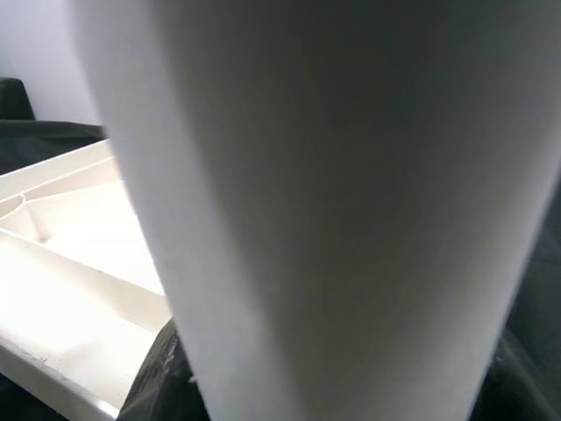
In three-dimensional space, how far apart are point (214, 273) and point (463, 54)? 47 mm.
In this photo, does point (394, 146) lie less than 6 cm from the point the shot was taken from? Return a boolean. True
